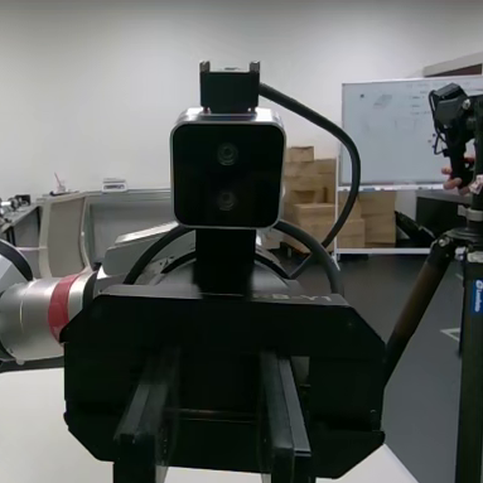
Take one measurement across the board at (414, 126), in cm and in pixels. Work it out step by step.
Real size ≈ 90.6 cm
Opposite edges: (412, 78), (417, 183)
Size in the image = sqrt((417 - 412)^2 + (183 - 78)^2) = 105 px
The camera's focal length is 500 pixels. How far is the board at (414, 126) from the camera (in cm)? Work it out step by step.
Depth = focal length * real size / size in the image = 500 * 90.6 / 105 = 431.4 cm
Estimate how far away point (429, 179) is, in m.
4.420
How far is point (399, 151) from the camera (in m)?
4.407
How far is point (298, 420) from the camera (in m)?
0.129
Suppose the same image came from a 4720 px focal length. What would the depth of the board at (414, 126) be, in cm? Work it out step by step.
Depth = focal length * real size / size in the image = 4720 * 90.6 / 105 = 4072.7 cm
